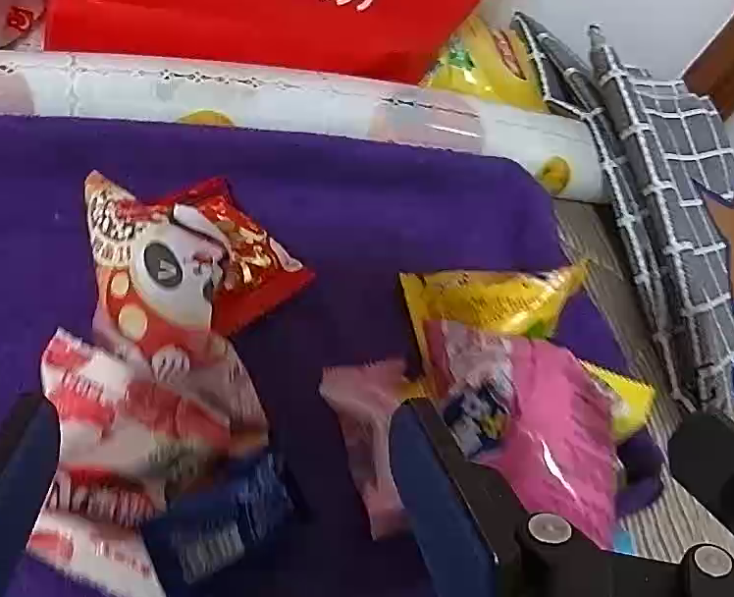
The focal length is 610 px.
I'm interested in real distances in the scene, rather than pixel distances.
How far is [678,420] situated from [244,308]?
31.6 cm

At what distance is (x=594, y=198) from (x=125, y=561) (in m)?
0.407

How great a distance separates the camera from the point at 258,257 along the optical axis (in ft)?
0.785

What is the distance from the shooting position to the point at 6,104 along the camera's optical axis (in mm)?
197

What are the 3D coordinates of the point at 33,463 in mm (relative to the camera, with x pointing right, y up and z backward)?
(-54, -29, -87)

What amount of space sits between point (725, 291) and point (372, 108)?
0.363 meters

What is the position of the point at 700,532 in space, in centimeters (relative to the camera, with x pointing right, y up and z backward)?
(22.6, -15.2, -33.1)

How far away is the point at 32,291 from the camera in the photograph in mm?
201

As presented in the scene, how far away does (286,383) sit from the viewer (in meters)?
0.239

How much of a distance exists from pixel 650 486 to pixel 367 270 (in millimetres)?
181

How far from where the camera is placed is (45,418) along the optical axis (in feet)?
0.312

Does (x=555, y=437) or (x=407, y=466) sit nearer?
(x=407, y=466)

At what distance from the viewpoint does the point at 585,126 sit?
425 mm

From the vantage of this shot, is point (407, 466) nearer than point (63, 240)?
Yes

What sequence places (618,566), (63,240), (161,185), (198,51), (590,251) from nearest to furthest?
(618,566) < (63,240) < (161,185) < (198,51) < (590,251)

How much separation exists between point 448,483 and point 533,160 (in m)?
0.321

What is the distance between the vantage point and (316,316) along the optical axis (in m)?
0.264

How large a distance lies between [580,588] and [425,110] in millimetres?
286

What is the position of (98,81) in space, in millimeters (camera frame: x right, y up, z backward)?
(-108, 90, -219)

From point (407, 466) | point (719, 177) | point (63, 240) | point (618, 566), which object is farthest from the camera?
point (719, 177)

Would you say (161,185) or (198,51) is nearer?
(161,185)

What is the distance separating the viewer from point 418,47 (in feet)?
1.081

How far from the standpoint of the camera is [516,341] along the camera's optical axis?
0.211 meters
